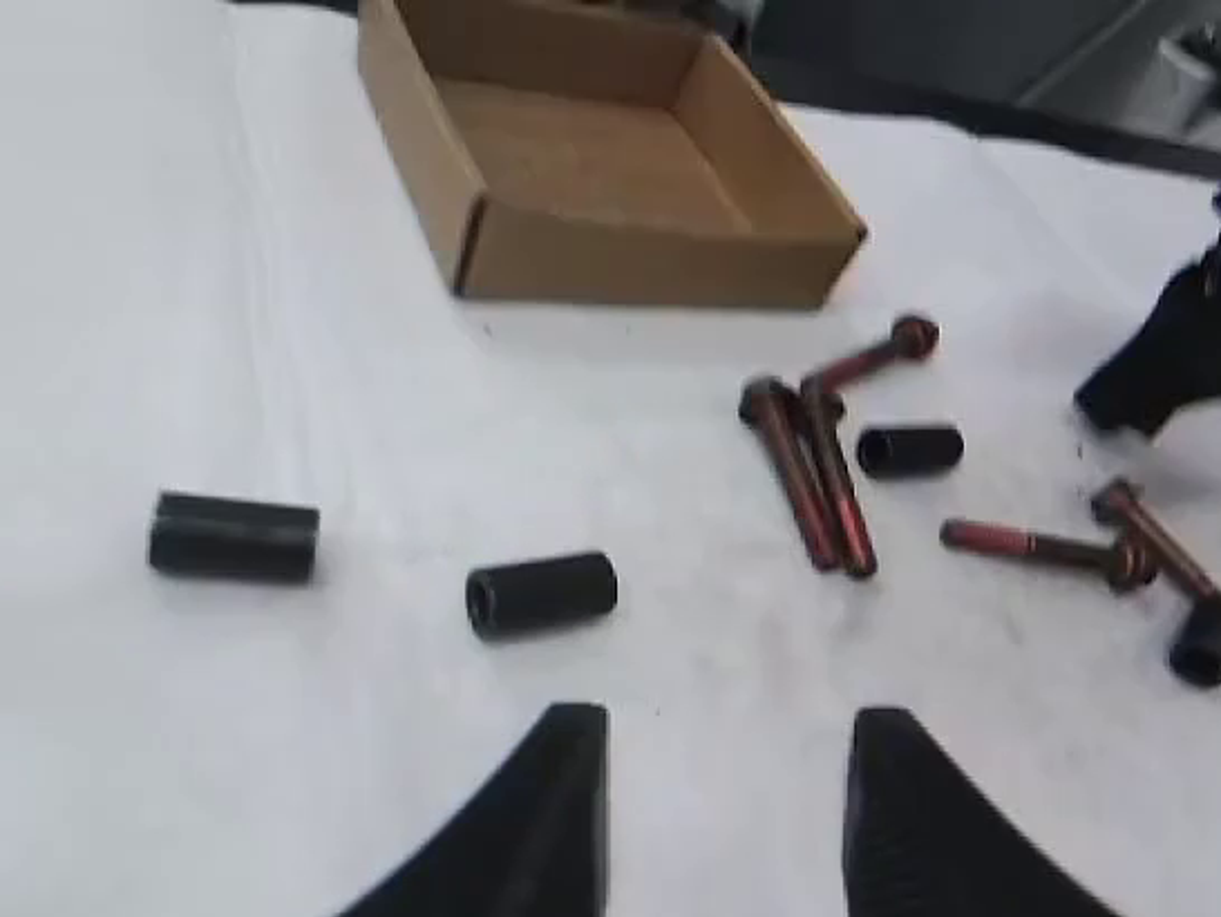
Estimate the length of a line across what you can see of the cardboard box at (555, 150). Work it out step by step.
Physical size ≈ 16.0 cm
Edges: (390, 145), (814, 159)
Size in pixels = √((814 − 390)² + (159 − 145)²) = 424 px
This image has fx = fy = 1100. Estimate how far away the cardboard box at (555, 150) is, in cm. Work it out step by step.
Distance from the camera = focal length × physical size / size in pixels = 1100 × 16.0 / 424 = 41.5 cm
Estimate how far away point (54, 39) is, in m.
0.376
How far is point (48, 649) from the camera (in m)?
0.226
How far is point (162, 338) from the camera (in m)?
0.297
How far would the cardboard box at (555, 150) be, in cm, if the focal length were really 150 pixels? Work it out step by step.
Distance from the camera = focal length × physical size / size in pixels = 150 × 16.0 / 424 = 5.7 cm
